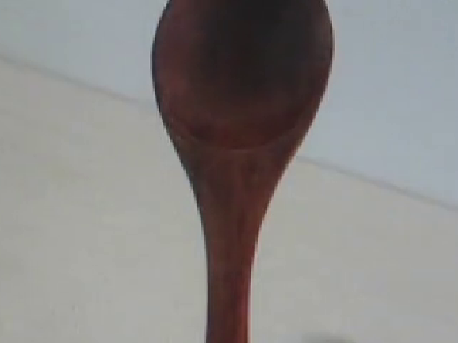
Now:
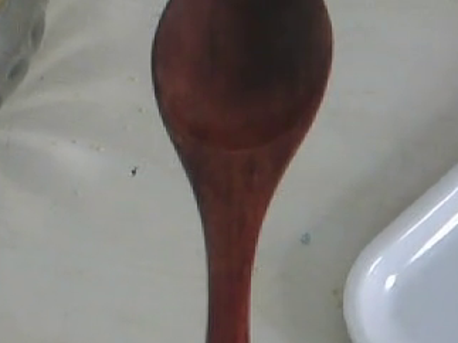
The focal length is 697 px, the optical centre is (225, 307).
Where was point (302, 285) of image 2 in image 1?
out of view
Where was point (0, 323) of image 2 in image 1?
out of view
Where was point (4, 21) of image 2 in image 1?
out of view
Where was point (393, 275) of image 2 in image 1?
out of view
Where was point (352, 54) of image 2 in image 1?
out of view
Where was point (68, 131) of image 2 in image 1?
out of view
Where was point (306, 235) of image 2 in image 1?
out of view
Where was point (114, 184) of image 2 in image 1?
out of view
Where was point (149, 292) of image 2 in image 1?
out of view
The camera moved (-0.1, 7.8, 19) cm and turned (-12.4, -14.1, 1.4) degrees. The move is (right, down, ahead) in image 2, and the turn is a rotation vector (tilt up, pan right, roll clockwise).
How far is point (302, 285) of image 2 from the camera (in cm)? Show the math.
Match in image 1: out of view, so can't triangulate
Depth ≈ 27.0 cm
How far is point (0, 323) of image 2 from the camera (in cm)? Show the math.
Match in image 1: out of view, so can't triangulate
Depth ≈ 28.4 cm
